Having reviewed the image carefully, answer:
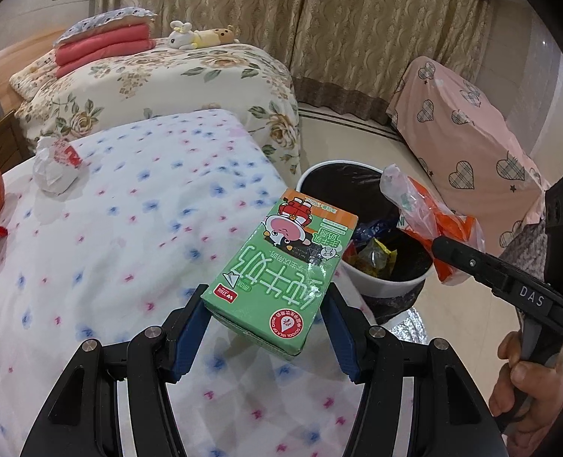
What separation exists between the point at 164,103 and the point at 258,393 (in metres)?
0.872

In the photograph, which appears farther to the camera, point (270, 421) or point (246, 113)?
point (246, 113)

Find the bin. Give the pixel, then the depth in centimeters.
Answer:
(373,283), 19.9 centimeters

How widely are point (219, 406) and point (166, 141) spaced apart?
28.7cm

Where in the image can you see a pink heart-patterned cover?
(463,133)

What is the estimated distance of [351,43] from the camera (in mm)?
1343

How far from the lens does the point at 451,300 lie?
0.795 metres

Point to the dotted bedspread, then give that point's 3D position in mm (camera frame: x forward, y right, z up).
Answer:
[107, 245], at (149, -141, -14)

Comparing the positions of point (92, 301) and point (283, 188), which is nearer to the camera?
point (92, 301)

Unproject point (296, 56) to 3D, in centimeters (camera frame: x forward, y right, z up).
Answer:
(144.3, 14.4, 134.3)

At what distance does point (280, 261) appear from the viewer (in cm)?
10.8

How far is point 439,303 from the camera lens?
0.776 m

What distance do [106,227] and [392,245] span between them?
14.74 inches

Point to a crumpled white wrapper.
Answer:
(54, 166)

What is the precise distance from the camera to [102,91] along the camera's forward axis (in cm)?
58.8

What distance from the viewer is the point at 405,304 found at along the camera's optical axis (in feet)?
0.711

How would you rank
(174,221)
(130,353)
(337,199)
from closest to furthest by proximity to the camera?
(130,353) → (174,221) → (337,199)

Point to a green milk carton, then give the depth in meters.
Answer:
(281,273), 0.104 meters

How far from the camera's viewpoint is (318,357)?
130 mm

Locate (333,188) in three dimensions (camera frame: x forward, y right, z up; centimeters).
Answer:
(34.5, 8.0, 6.0)

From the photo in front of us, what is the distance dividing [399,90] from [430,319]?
1.789 m

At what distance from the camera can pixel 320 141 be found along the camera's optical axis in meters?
1.363
